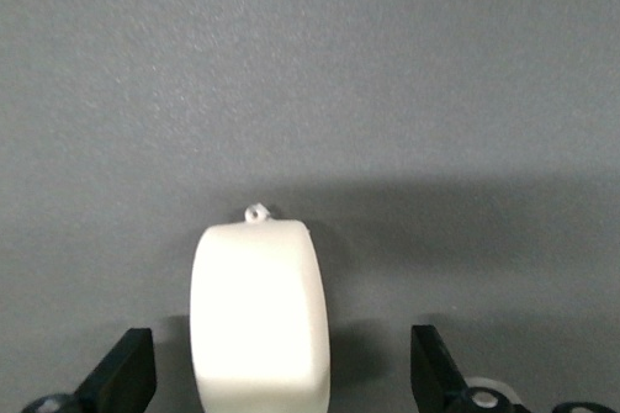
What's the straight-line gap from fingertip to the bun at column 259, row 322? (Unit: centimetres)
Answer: Approx. 4.7 centimetres
